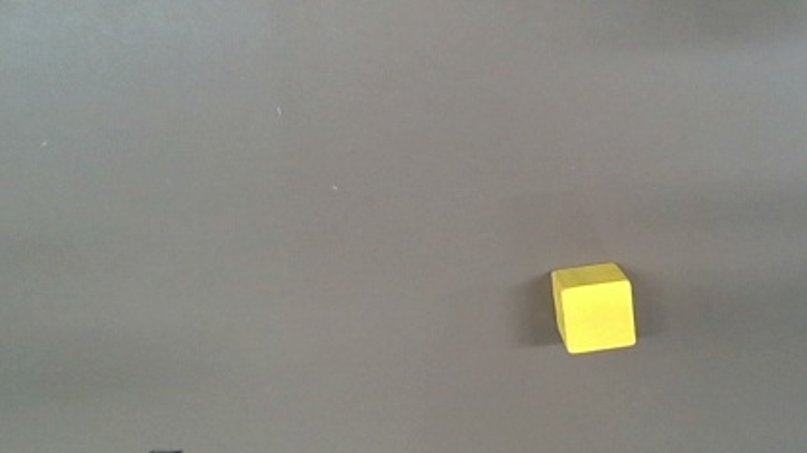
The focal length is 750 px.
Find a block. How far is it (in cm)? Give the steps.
Pixel: (596, 319)
Edges: (588, 267), (599, 349)
Size in the image = √((599 − 588)² + (349 − 267)²) = 83 px
True size ≈ 5.9 cm
Distance = focal length × true size / size in the image = 750 × 5.9 / 83 = 53.3 cm
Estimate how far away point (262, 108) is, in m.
0.539
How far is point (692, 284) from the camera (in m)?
0.574
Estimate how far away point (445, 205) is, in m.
0.557
